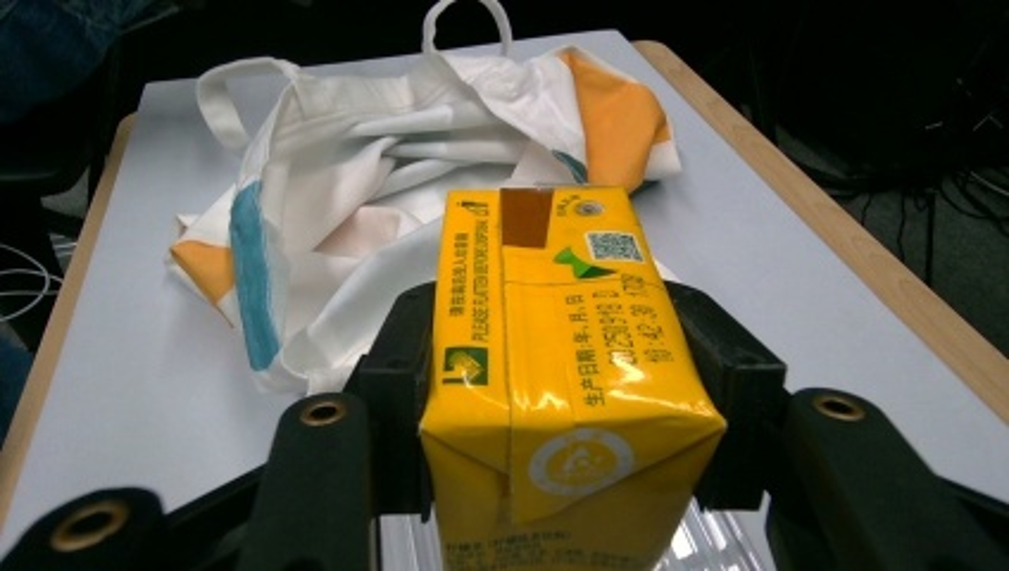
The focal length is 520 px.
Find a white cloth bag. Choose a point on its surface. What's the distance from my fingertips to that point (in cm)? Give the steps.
Where the fingertips would meet: pixel (544, 315), depth: about 11.2 cm
White cloth bag: pixel (303, 253), depth: about 30.7 cm
Forward = object depth - fingertip depth = 30.7 - 11.2 = 19.5 cm
Right of the fingertips: about -12.8 cm
Down from the fingertips: about -2.6 cm
Straight-line distance = sqrt(forward^2 + right^2 + down^2) = sqrt(19.5^2 + (-12.8)^2 + (-2.6)^2) = 23.5 cm
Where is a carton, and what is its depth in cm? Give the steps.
Location: (572, 422)
Edges: (431, 379), (698, 379)
Size in the image = 698 - 431 = 267 px
Actual size: about 3.7 cm
Distance = focal length * actual size / size in the image = 520 * 3.7 / 267 = 7.2 cm
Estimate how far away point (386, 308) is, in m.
0.272
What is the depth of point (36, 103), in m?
0.411
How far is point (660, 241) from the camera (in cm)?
37.3
